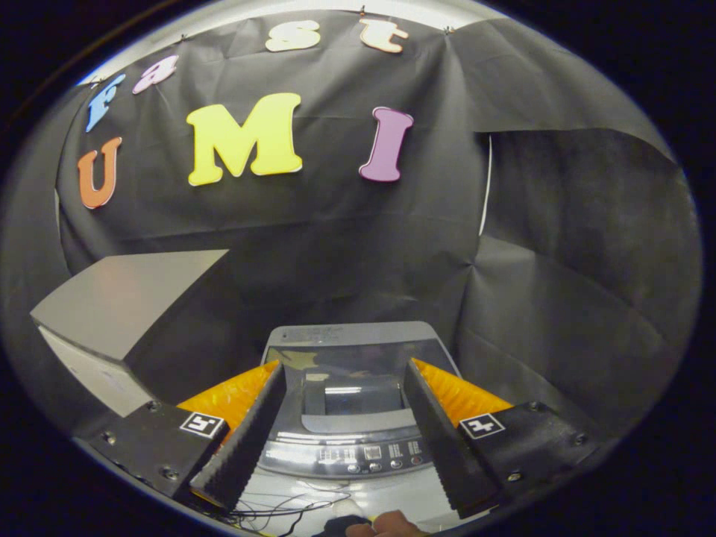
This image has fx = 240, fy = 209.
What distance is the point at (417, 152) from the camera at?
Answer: approx. 67.7 centimetres
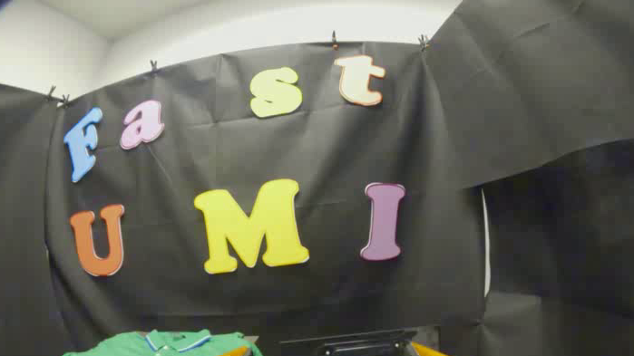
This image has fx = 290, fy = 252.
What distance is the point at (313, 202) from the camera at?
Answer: approx. 93.6 centimetres
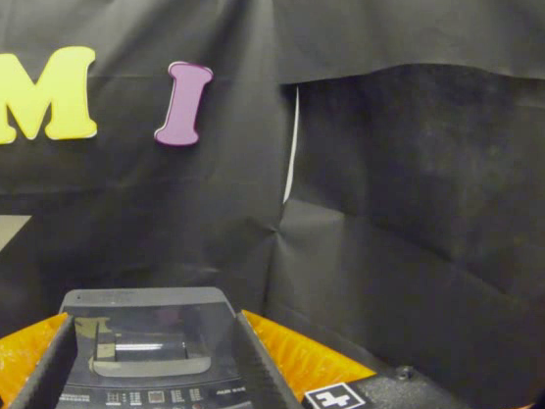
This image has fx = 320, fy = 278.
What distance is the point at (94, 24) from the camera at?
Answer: approx. 63.8 centimetres
